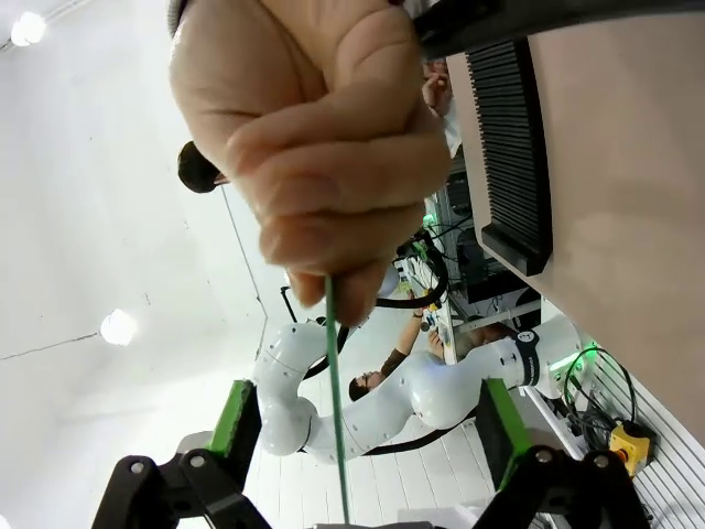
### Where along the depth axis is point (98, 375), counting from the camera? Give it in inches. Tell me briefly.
183.4 in, roughly.

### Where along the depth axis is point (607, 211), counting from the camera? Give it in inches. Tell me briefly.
15.8 in, roughly.

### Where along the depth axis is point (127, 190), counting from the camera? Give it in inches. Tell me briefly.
171.2 in, roughly.

